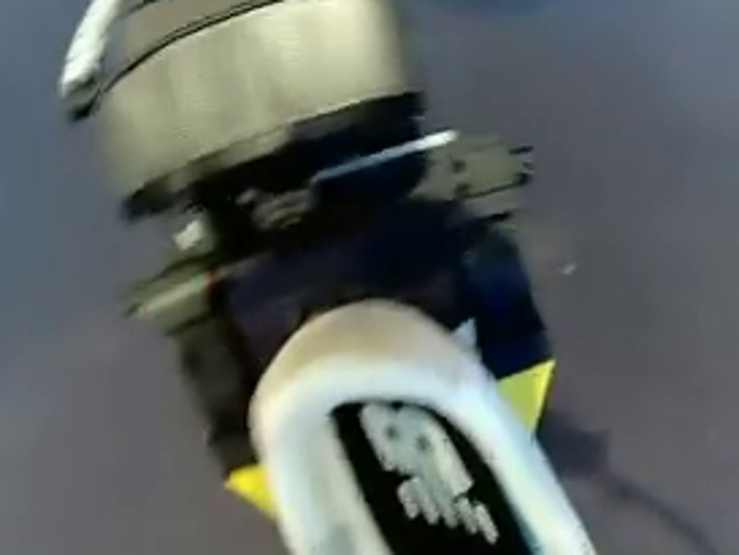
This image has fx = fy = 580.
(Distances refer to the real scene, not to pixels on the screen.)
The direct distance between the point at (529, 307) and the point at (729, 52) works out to 21 centimeters.
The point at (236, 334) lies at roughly 18 centimeters from the camera.
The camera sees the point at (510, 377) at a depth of 18 centimeters.
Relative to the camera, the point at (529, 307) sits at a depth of 18 centimeters.
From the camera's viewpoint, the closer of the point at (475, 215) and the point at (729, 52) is the point at (475, 215).
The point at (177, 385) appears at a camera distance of 26 centimeters.
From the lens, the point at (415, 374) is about 13 centimeters away.
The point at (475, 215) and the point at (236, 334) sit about 8 centimeters from each other.
